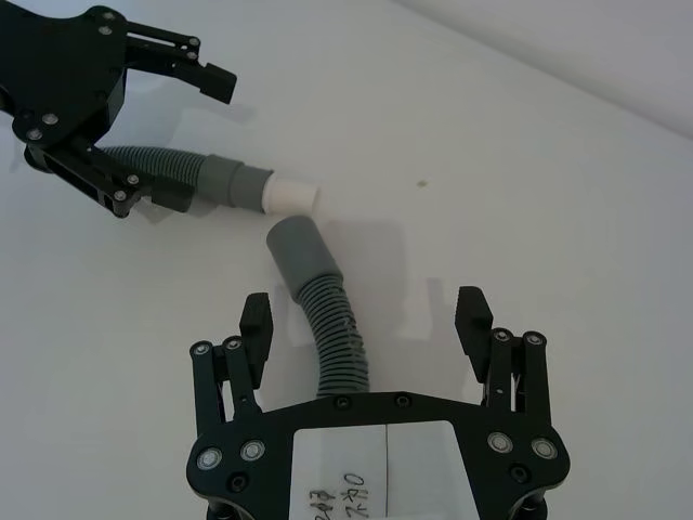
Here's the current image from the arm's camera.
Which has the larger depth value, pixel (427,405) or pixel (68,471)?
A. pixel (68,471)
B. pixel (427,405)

A

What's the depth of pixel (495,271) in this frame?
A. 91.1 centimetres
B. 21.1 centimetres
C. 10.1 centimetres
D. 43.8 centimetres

B

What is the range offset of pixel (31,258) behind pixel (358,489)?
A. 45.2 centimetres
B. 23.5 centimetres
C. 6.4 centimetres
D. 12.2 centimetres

D

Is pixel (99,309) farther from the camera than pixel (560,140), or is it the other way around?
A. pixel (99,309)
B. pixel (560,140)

B

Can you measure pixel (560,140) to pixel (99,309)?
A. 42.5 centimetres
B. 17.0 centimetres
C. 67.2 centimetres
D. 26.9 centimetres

D

